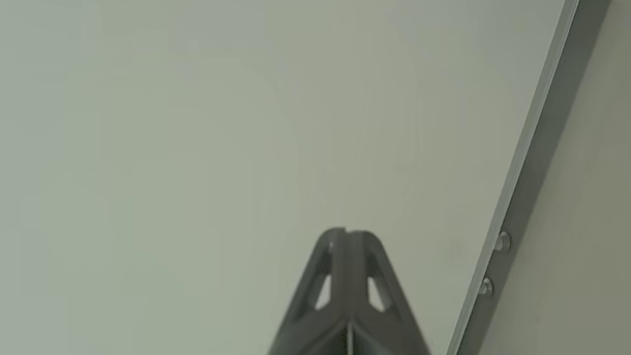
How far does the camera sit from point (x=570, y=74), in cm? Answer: About 71.5 cm.
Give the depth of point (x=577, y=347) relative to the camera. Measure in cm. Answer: About 66.4 cm.
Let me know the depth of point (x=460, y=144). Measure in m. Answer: Depth: 0.742 m.
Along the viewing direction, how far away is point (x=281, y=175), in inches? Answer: The camera is 29.1 in from point (x=281, y=175).
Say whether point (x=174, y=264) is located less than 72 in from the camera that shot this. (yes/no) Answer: Yes.
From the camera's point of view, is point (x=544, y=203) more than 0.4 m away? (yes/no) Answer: Yes.
